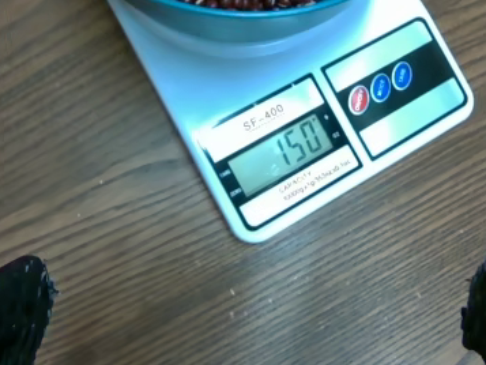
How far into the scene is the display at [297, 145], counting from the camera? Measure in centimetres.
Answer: About 22.5cm.
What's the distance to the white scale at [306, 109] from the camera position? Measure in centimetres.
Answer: I'd say 22.8cm.
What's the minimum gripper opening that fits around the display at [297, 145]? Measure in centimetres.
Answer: It measures about 2.1cm.
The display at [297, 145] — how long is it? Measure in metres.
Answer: It measures roughly 0.052m.
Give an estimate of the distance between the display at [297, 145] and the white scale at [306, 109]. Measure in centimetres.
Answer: ~1.9cm
